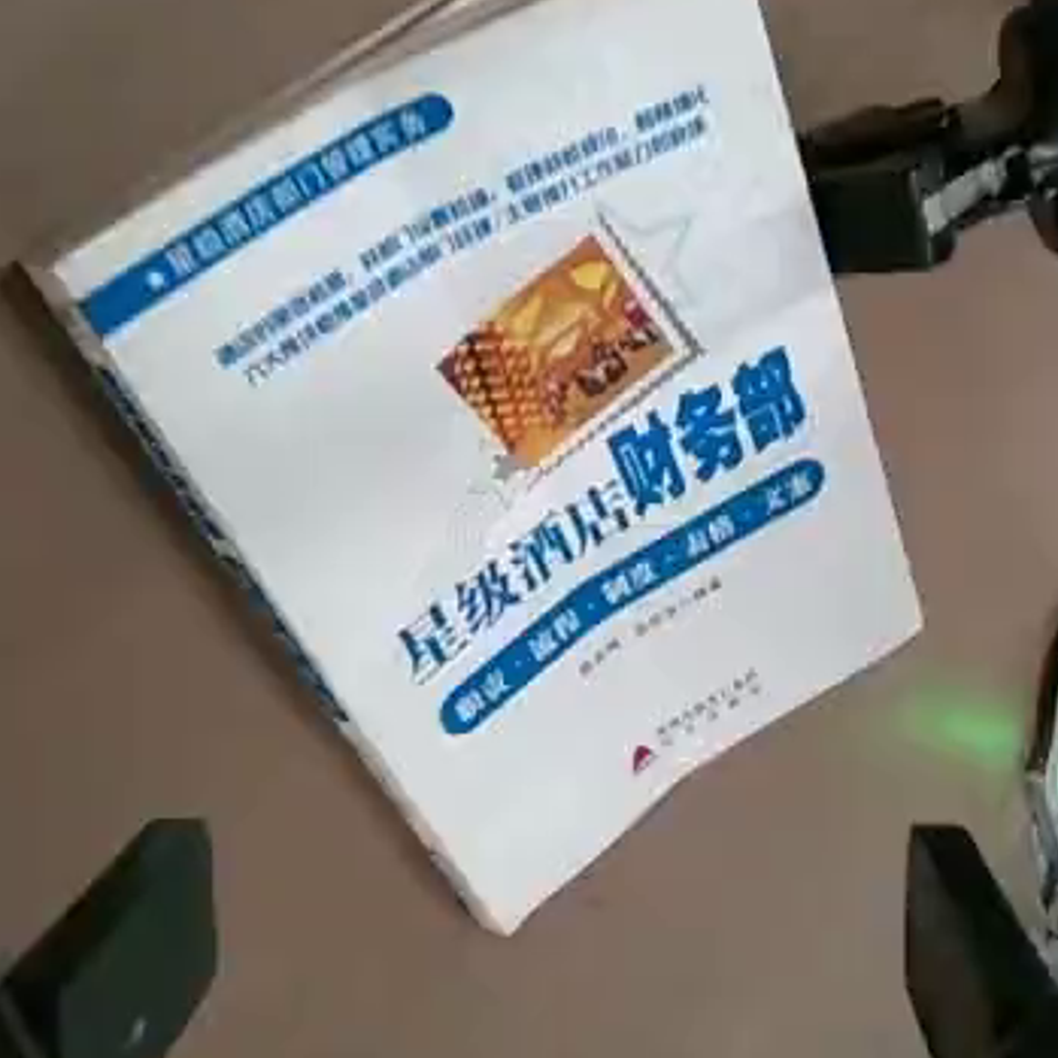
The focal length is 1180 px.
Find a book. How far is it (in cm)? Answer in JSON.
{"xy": [474, 344], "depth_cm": 27.8}
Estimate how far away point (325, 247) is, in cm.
24.9
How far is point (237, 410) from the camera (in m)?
0.25
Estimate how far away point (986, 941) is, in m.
0.11
